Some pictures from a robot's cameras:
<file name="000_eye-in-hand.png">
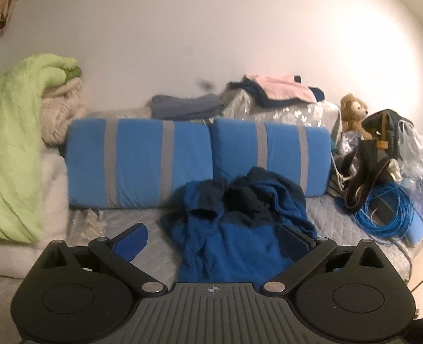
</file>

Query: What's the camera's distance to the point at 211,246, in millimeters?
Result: 571 mm
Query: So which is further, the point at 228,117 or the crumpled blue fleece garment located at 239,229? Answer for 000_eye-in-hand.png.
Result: The point at 228,117
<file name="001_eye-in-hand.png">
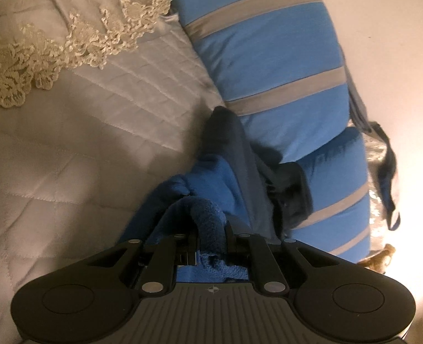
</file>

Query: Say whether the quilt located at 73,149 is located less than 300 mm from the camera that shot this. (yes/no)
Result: Yes
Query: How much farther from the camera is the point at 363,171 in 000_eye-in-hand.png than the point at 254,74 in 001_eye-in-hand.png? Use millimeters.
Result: 431 mm
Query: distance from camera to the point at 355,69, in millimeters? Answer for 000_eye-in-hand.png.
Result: 1037 mm
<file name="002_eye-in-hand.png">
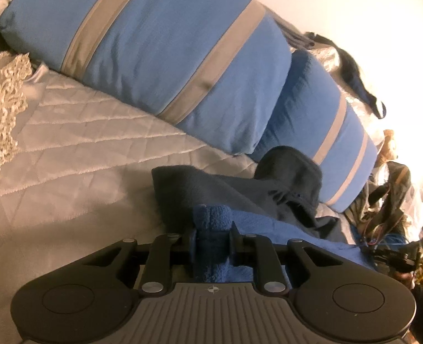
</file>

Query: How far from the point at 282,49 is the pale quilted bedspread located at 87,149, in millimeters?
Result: 421 mm
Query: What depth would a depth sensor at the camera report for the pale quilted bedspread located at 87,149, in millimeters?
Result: 206 mm
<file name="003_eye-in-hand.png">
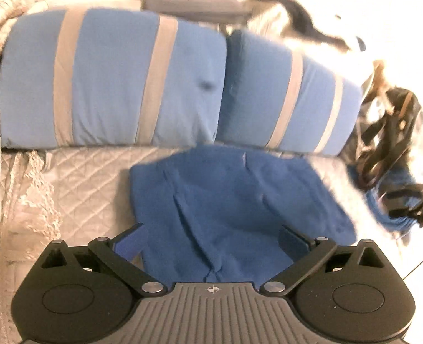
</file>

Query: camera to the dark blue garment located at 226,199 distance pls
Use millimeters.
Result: 423 mm
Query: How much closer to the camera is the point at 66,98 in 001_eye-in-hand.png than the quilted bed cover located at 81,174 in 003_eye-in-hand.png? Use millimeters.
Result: 249 mm
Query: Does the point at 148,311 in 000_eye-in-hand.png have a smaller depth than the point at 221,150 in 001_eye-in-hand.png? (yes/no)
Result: Yes
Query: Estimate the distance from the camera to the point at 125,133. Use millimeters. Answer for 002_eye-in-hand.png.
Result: 267 mm
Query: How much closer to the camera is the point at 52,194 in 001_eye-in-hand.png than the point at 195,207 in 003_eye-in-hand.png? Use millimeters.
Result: 252 mm
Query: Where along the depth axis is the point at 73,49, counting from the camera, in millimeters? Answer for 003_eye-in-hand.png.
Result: 286 mm
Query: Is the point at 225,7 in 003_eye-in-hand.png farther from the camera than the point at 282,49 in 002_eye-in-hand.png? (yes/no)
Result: Yes
